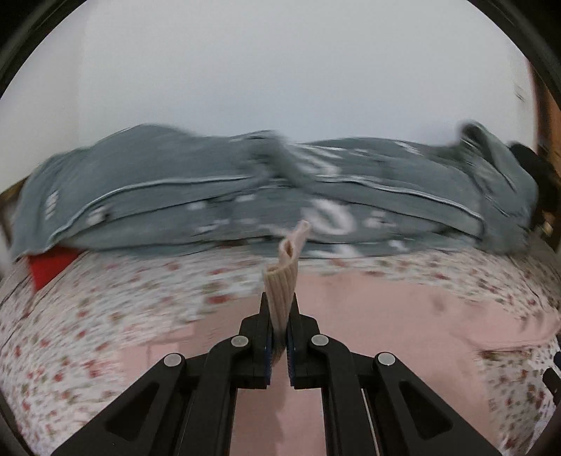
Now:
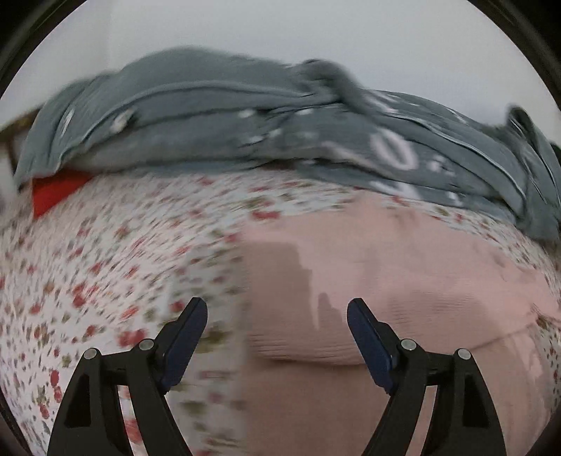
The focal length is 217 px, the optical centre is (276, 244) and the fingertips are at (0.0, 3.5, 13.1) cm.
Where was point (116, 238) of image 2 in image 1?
[113, 322]
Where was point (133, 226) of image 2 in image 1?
[124, 312]
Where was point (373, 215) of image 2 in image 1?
[307, 288]
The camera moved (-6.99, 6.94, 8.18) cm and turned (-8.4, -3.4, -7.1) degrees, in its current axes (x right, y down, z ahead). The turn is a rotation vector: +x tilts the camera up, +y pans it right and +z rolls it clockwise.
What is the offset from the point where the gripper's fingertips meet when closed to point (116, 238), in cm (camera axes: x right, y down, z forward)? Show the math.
Same point in image 1: (113, 322)
Lens distortion: too large to triangulate
Estimated depth: about 23.9 cm
Right of the camera: about -22.3 cm
Down from the camera: about -0.8 cm
From the fingertips = (right, down, depth) - fingertips = (-22.3, -0.8, 23.9) - (0.0, 3.5, 13.1) = (-22.3, -4.3, 10.8) cm
Would the fingertips close on that exact spot? no
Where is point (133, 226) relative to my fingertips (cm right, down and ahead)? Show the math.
Same point in image 1: (124, 312)
Lens distortion: too large to triangulate
Estimated depth: about 25.9 cm
Right of the camera: about -20.6 cm
Down from the camera: about -2.5 cm
From the fingertips = (right, down, depth) - fingertips = (-20.6, -2.5, 25.9) - (0.0, 3.5, 13.1) = (-20.6, -6.0, 12.8) cm
Would the fingertips close on that exact spot? no
